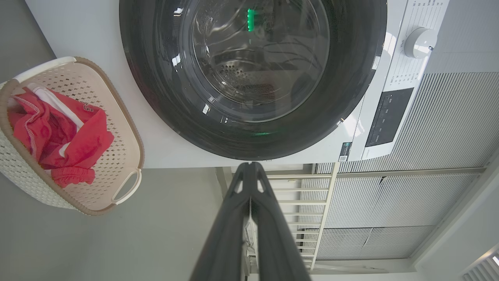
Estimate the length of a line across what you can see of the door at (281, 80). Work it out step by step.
True size ≈ 47.3 cm
Edges: (135, 80), (370, 80)
Size in pixels = 370 - 135 = 235 px
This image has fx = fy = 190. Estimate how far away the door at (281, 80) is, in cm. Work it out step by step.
Depth = focal length × true size / size in pixels = 190 × 47.3 / 235 = 38.2 cm
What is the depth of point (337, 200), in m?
2.05
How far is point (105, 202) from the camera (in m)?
0.41
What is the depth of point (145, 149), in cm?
54.4
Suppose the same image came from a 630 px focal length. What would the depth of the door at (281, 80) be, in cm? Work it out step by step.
Depth = focal length × true size / size in pixels = 630 × 47.3 / 235 = 126.8 cm
